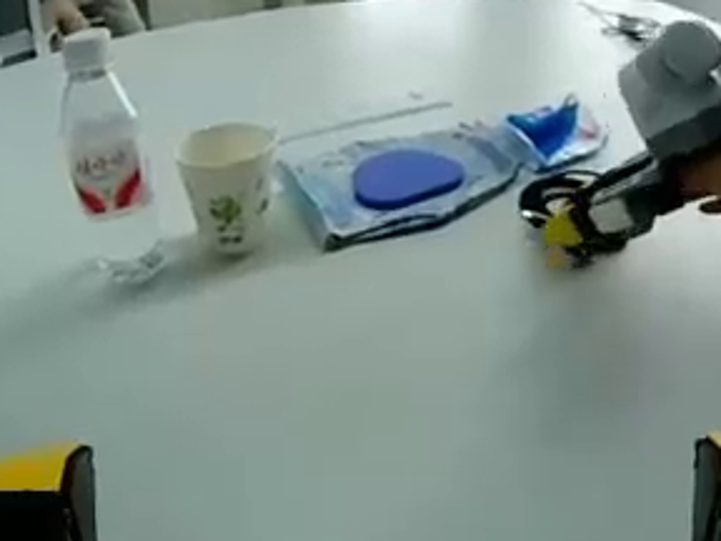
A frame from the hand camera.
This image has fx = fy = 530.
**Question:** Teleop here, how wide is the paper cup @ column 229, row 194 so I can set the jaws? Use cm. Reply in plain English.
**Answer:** The breadth of the paper cup @ column 229, row 194 is about 5.7 cm.

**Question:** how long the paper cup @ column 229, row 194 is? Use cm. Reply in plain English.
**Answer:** The length of the paper cup @ column 229, row 194 is about 9.4 cm.

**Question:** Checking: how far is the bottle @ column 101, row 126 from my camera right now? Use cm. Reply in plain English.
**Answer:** In camera coordinates, the bottle @ column 101, row 126 has a depth of 28.6 cm.

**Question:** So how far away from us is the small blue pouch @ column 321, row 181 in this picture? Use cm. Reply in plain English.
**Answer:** By my estimate, the small blue pouch @ column 321, row 181 is 45.3 cm from the camera.

